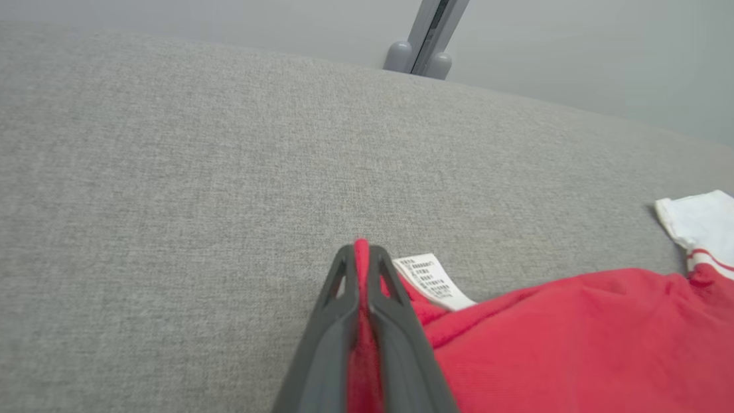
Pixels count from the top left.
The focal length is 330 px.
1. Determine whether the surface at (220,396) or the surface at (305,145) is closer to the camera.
Measured from the camera, the closer of the surface at (220,396) and the surface at (305,145) is the surface at (220,396).
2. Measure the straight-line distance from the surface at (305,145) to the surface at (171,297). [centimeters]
In the real scene, the surface at (305,145) and the surface at (171,297) are separated by 10.3 centimeters, point to point.
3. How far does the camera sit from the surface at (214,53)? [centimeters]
In this image, the depth of the surface at (214,53) is roughly 22.7 centimeters.
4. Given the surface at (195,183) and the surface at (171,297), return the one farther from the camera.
Between the surface at (195,183) and the surface at (171,297), the greater distance from the camera belongs to the surface at (195,183).
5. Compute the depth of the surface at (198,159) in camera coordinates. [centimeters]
The surface at (198,159) appears at a camera distance of 16.1 centimeters.
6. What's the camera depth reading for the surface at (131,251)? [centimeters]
The estimated depth of the surface at (131,251) from the camera is 12.4 centimeters.
